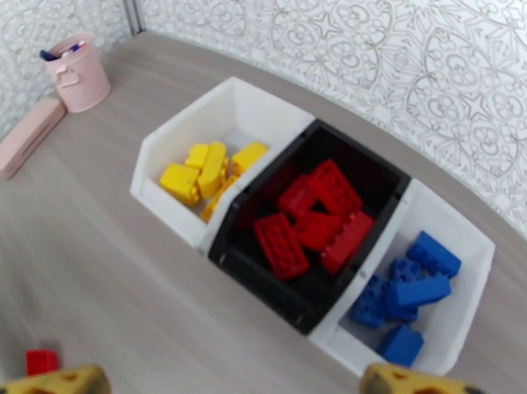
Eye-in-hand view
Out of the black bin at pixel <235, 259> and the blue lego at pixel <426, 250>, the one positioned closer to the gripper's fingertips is the black bin.
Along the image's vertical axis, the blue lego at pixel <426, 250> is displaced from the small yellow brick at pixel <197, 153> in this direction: down.
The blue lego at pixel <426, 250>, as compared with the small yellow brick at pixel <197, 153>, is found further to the right in the image.
